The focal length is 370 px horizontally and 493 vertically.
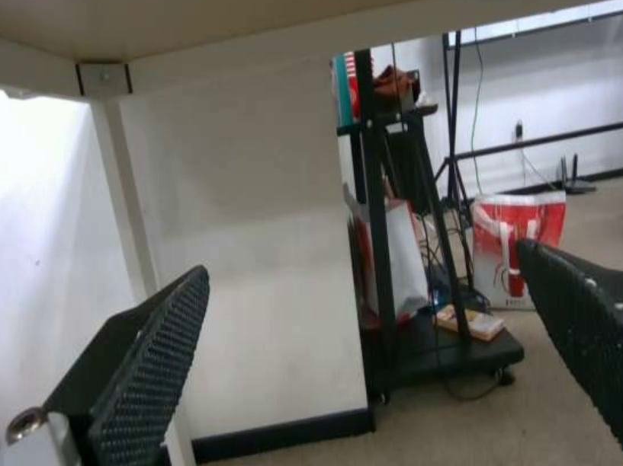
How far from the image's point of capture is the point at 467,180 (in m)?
2.891

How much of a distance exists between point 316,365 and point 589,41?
3093mm

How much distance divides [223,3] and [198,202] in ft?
1.342

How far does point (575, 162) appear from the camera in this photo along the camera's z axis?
2811mm

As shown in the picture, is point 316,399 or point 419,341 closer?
point 316,399

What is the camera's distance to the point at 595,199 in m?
2.433

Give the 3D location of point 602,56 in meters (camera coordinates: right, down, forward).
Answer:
(2.251, -1.024, 2.735)

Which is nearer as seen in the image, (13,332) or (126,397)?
(126,397)

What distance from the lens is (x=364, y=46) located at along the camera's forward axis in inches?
26.92

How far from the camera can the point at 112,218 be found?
34.23 inches

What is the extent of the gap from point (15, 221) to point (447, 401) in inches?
43.56

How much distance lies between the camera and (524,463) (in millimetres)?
755

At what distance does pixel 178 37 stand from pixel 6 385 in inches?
31.96

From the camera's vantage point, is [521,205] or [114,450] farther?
[521,205]

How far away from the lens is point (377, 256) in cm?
99.7

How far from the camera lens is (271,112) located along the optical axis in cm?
82.1

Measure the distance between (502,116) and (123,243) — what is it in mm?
2875

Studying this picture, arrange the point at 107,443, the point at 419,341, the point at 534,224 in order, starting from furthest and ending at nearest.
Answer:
1. the point at 534,224
2. the point at 419,341
3. the point at 107,443

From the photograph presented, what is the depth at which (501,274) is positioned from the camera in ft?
4.275

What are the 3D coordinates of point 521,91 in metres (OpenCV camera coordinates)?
(1.638, -0.824, 2.805)

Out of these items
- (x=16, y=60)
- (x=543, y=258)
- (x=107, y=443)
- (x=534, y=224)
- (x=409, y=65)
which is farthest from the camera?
(x=409, y=65)

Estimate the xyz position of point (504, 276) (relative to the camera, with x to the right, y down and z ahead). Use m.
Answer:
(0.696, 0.120, 1.299)

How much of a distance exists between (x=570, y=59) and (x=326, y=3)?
3.012 meters
